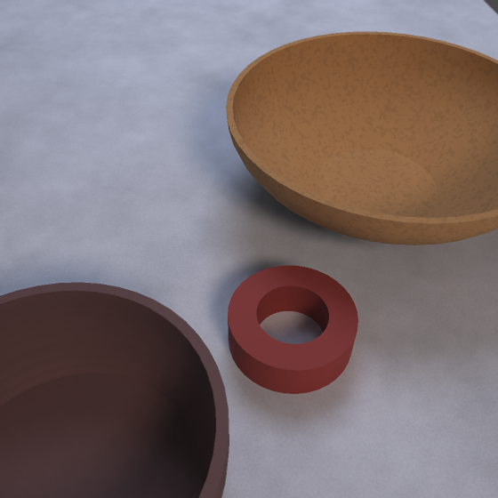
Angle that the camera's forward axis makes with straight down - 44°
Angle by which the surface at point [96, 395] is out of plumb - 90°
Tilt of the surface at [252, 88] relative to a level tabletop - 69°
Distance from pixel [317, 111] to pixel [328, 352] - 181 mm
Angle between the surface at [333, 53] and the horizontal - 68°
